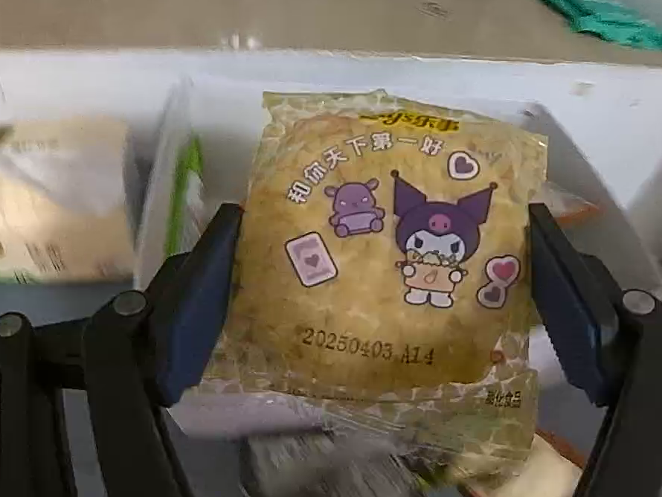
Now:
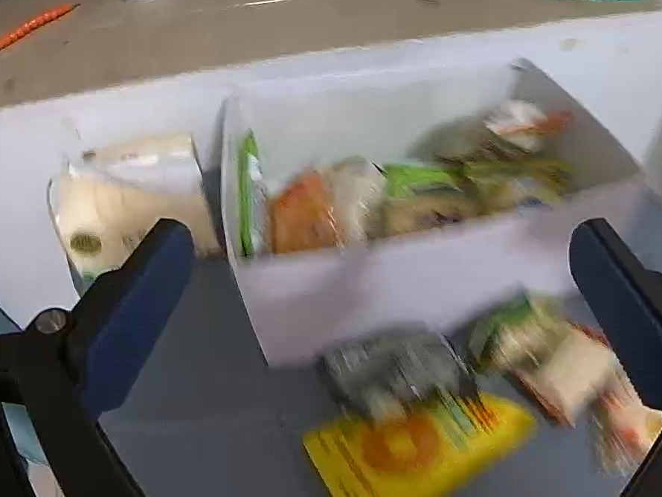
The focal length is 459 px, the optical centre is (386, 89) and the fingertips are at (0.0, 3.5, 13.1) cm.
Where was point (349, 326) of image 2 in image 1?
[282, 409]
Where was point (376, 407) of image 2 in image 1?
out of view
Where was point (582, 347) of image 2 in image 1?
[546, 463]
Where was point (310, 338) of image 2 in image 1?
[233, 417]
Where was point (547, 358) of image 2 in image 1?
[507, 479]
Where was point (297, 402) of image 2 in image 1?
[210, 482]
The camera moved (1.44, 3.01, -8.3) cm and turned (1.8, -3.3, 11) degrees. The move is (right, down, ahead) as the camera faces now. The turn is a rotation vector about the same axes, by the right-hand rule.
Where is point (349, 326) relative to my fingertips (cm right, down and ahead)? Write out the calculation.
Match in image 1: (282, 409)
Lens distortion: too large to triangulate
Depth ~ 26.9 cm
Right of the camera ~ -2.4 cm
Down from the camera ~ 15.4 cm
From the fingertips = (right, down, depth) - fingertips = (-2.4, 15.4, 26.9) - (0.0, 3.5, 13.1) = (-2.4, 11.9, 13.8) cm
Between the fingers? no
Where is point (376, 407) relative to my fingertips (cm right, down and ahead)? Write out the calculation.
Match in image 1: out of view, so can't triangulate
Depth ~ 20.3 cm
Right of the camera ~ -0.6 cm
Down from the camera ~ 17.0 cm
From the fingertips = (right, down, depth) - fingertips = (-0.6, 17.0, 20.3) - (0.0, 3.5, 13.1) = (-0.6, 13.5, 7.2) cm
Between the fingers? no
